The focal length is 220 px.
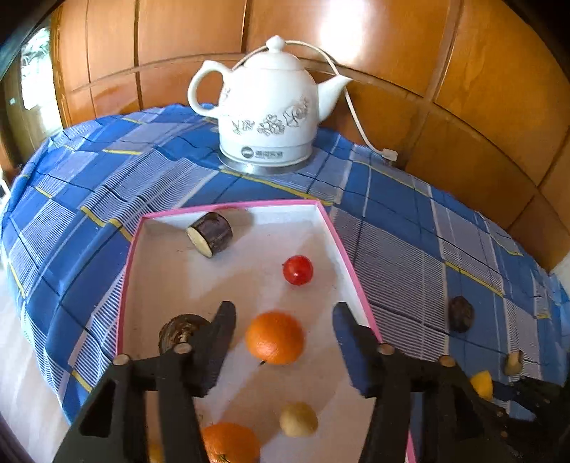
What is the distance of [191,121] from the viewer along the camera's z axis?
40.3 centimetres

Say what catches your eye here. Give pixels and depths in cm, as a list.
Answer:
- orange [275, 338]: 11.8 cm

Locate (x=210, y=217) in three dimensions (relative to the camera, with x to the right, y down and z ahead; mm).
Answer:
(-64, -27, 183)

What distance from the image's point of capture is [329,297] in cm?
18.6

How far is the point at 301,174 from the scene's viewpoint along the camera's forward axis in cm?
30.4

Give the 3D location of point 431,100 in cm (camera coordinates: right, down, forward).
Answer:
(28.2, -28.2, 27.2)

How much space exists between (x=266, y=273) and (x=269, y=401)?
0.360ft

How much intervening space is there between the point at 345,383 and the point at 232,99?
0.325 meters

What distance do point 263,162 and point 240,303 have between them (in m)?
0.196

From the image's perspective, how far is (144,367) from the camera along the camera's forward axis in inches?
2.44

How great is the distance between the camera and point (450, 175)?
1.171ft

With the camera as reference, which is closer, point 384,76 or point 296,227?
point 296,227

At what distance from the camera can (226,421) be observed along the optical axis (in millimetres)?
115

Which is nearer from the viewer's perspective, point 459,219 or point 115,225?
point 115,225

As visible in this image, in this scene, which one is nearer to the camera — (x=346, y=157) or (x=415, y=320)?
(x=415, y=320)

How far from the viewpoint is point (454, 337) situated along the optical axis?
0.177 metres

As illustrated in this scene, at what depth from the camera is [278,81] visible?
208 mm

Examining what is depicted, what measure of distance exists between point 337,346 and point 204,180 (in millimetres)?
253
